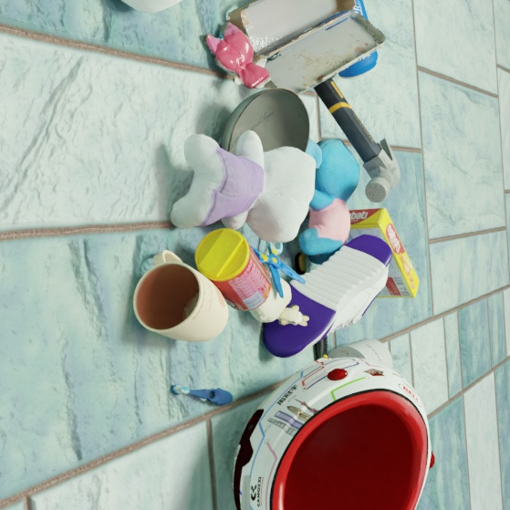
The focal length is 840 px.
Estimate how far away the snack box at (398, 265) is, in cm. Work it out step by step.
Edges: (360, 209), (404, 297)
Physical size ≈ 17.0 cm
Size in pixels = √((404 - 360)² + (297 - 209)²) = 98 px
Distance = focal length · physical size / size in pixels = 840 · 17.0 / 98 = 145.7 cm
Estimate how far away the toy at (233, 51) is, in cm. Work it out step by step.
Edges: (226, 24), (261, 85)
Physical size ≈ 9.4 cm
Size in pixels = √((261 - 226)² + (85 - 24)²) = 70 px
Distance = focal length · physical size / size in pixels = 840 · 9.4 / 70 = 112.8 cm
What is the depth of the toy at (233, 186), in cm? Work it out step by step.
Edges: (174, 203), (310, 203)
Physical size ≈ 17.1 cm
Size in pixels = 310 - 174 = 136 px
Distance = focal length · physical size / size in pixels = 840 · 17.1 / 136 = 105.6 cm
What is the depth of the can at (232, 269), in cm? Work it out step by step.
Edges: (204, 236), (266, 300)
Physical size ≈ 11.1 cm
Size in pixels = √((266 - 204)² + (300 - 236)²) = 89 px
Distance = focal length · physical size / size in pixels = 840 · 11.1 / 89 = 104.8 cm
